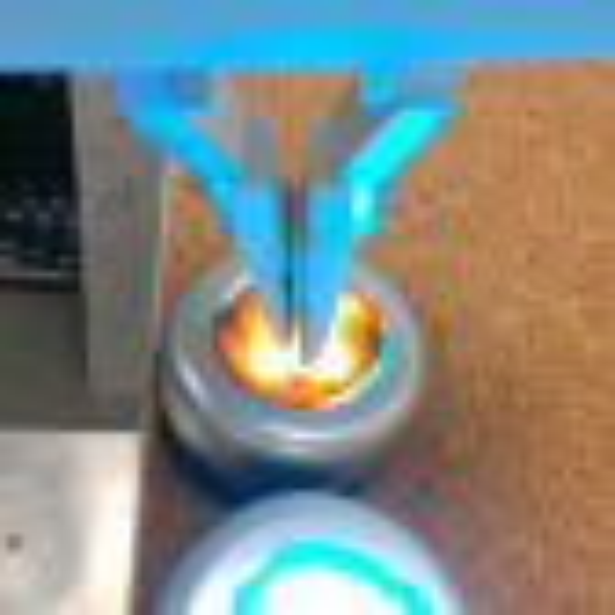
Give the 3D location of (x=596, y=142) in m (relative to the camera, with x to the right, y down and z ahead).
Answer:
(0.118, -0.069, 0.324)

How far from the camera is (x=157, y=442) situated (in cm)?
20.7

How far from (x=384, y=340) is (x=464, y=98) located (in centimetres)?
16.8

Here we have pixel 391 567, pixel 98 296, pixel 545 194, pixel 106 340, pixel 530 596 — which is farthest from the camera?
pixel 106 340

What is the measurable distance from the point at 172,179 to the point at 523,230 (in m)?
0.129

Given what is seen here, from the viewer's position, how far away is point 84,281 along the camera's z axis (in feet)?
4.698

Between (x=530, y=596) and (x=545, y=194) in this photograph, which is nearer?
(x=530, y=596)

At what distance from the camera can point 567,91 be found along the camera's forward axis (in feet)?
1.121

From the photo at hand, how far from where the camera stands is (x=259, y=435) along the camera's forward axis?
0.177 m

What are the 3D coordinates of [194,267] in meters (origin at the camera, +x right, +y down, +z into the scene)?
(-0.039, -0.013, 0.247)

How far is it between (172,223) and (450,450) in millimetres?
116

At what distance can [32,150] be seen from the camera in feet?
5.218

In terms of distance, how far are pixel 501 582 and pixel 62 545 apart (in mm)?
524

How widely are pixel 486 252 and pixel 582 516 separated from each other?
97mm

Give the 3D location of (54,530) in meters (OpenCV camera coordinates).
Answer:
(-0.216, 0.186, 0.648)

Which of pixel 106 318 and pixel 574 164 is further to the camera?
pixel 106 318

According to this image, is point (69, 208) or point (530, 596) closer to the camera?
point (530, 596)

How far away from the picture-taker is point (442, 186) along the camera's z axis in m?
0.291

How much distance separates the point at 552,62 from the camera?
13.91 inches

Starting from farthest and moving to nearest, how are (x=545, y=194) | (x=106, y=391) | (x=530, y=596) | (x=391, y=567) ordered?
(x=106, y=391)
(x=545, y=194)
(x=530, y=596)
(x=391, y=567)

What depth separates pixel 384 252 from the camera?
0.266m

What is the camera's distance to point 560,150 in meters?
0.317

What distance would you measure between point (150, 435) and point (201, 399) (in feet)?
0.120
